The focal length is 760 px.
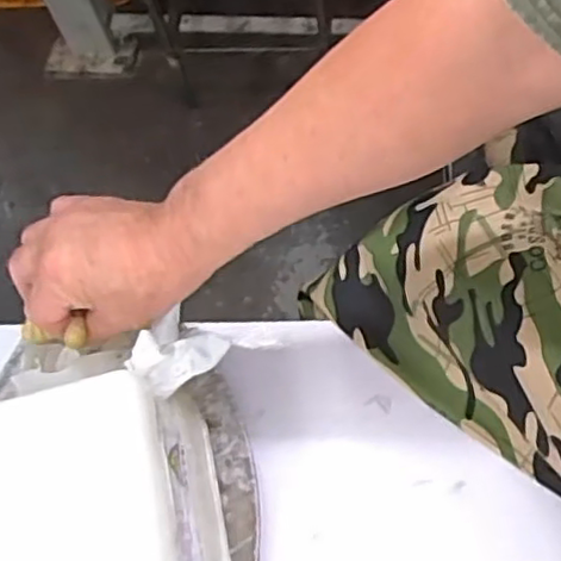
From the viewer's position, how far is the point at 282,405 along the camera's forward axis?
2.051 feet

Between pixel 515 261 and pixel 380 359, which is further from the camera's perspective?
pixel 380 359

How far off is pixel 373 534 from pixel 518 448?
5.09 inches

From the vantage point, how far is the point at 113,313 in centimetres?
50.3

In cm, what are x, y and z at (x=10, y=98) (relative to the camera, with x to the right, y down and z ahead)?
(-56.4, -39.0, 168.9)

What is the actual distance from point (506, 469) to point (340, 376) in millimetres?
152

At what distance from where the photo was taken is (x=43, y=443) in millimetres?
472

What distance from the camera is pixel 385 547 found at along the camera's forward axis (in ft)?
1.907

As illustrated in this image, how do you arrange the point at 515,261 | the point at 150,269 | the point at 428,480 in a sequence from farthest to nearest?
the point at 428,480
the point at 515,261
the point at 150,269

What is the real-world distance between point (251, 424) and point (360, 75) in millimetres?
330

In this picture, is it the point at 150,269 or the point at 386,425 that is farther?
the point at 386,425

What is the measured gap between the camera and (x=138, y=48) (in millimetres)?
1751

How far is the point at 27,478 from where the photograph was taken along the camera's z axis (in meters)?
0.468

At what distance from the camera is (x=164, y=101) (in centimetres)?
171.5

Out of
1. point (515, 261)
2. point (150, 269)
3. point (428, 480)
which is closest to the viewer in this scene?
point (150, 269)

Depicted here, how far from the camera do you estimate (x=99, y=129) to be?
1622 mm

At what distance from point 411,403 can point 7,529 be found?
300mm

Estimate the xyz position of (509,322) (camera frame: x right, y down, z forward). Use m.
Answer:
(0.157, 0.029, 0.508)

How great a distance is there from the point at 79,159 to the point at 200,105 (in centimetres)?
30.6

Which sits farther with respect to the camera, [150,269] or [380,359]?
[380,359]

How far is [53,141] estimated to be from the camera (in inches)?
61.79

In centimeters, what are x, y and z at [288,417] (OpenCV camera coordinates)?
(0.9, 10.9, 62.2)

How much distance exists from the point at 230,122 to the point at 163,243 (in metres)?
1.249
